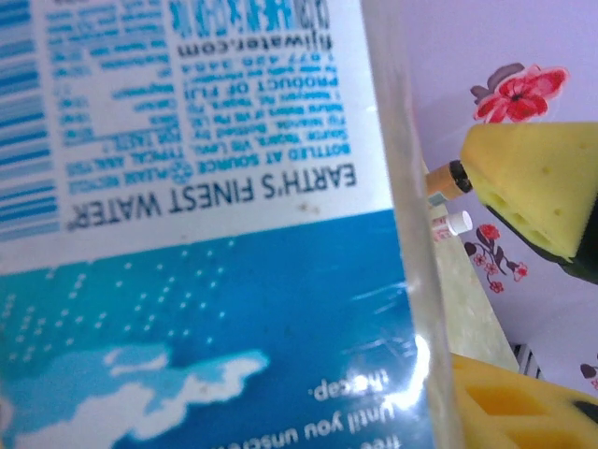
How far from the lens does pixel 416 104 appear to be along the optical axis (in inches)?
23.81

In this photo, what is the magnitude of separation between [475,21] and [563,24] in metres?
0.109

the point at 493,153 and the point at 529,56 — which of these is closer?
the point at 493,153

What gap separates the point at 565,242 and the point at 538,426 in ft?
0.374

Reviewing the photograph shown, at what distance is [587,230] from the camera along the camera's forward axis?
0.477ft

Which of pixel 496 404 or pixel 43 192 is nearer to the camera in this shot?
pixel 43 192

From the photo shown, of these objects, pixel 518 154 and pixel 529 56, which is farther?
pixel 529 56

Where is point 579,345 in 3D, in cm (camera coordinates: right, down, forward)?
(42.3, 18.3, 54.8)

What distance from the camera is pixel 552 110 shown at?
0.497 m

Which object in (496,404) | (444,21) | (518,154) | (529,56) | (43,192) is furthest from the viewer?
(444,21)

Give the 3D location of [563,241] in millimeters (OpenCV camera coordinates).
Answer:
(107, 7, 146)

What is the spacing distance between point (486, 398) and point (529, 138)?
0.115 m

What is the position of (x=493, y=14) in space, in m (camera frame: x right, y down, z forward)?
(0.273, -0.294, 0.510)

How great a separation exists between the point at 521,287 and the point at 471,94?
1.023 ft

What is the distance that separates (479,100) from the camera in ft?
1.793

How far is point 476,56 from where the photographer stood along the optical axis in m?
0.536

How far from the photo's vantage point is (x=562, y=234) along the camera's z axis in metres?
0.146

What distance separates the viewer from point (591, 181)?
0.470 feet

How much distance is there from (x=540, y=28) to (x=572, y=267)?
0.480 metres

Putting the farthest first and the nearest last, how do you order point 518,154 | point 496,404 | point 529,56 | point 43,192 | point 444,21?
1. point 444,21
2. point 529,56
3. point 518,154
4. point 496,404
5. point 43,192

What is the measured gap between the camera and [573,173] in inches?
5.66

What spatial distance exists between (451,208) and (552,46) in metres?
0.256

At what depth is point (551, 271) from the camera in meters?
0.546
